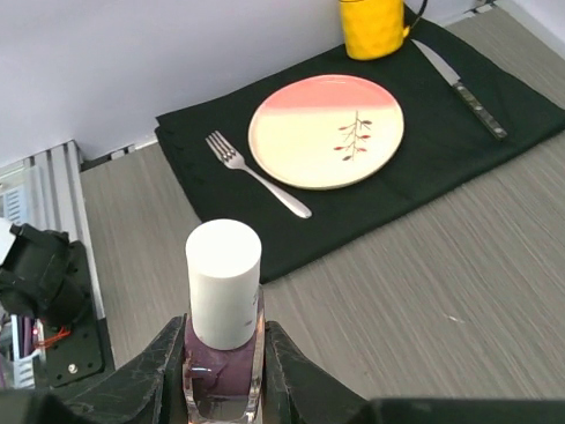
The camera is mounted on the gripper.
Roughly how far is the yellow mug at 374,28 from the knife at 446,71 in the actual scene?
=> 118 millimeters.
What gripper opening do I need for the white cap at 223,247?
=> 15 millimeters.
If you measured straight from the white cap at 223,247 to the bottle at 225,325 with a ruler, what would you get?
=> 20 millimeters.
